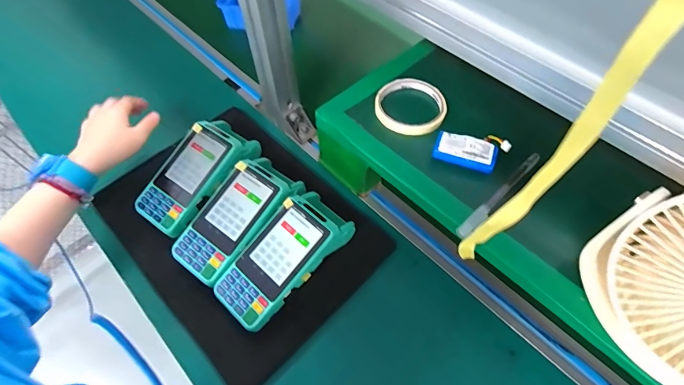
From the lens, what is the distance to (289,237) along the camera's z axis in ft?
1.435

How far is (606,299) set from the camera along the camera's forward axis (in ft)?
1.026

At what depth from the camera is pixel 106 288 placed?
1.229 m

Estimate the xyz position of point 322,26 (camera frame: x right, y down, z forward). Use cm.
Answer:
(-3.9, -32.3, 73.1)

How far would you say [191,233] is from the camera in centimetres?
45.5

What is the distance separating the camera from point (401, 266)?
1.571ft

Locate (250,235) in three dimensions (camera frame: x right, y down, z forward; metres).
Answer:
(-0.108, 0.051, 0.443)

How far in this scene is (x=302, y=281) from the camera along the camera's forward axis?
1.417 feet

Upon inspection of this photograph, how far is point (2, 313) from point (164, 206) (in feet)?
0.615

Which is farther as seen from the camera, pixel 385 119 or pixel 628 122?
pixel 385 119

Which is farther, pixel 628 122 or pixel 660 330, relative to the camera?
pixel 628 122

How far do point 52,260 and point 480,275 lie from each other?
1.169m

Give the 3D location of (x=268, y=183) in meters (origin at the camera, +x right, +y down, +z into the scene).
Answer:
(-0.090, -0.011, 0.463)

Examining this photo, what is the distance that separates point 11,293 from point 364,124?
0.406 meters

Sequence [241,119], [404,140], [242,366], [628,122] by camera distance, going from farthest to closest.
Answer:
[241,119]
[404,140]
[242,366]
[628,122]

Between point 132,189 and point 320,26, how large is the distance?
1.494 feet

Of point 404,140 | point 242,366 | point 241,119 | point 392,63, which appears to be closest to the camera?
point 242,366

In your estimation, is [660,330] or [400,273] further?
[400,273]

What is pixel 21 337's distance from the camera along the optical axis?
1.230 feet

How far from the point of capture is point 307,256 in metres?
0.422

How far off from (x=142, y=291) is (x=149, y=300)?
0.018 metres

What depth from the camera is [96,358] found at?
116.9 cm

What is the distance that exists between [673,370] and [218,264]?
1.389 feet
